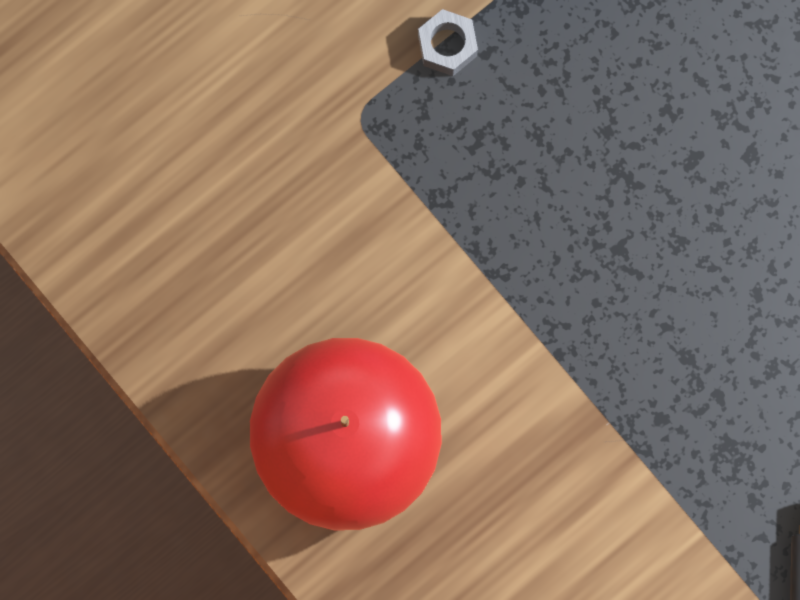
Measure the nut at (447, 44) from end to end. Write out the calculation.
Actual size ≈ 2.3 cm
Opposite edges: (441, 10), (453, 74)
Apparent size = sqrt((453 - 441)^2 + (74 - 10)^2) = 65 px
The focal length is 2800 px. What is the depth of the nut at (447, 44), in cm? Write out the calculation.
Depth = focal length * actual size / apparent size = 2800 * 2.3 / 65 = 99.1 cm
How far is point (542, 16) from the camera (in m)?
1.001
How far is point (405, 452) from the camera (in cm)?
92.2
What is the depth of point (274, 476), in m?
0.928
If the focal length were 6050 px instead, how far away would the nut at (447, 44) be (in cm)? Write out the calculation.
Depth = focal length * actual size / apparent size = 6050 * 2.3 / 65 = 214.1 cm
